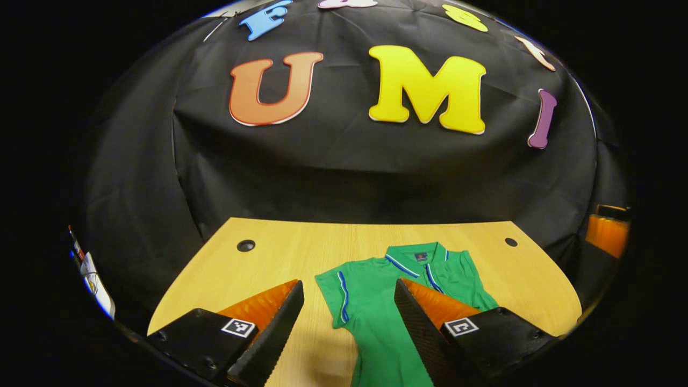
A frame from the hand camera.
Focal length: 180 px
Q: how far between the spot at pixel [215, 278] and the green polo shirt at [375, 306]
Reply in plain English.
A: 325 millimetres or so.
Q: how far between the spot at pixel [364, 212] and the spot at pixel [448, 233]
Reply in plain English.
A: 284 millimetres or so.
Q: how far between the spot at pixel [363, 268] and the spot at pixel [213, 279]
Reply in plain English.
A: 324 millimetres or so.
Q: how far between the spot at pixel [324, 298] and the spot at pixel [304, 240]
Reply in plain English.
A: 177 millimetres or so.
Q: How far from the camera would you say the green polo shirt at [375, 306] is? Reply in plain English.
A: The depth is 235 millimetres.
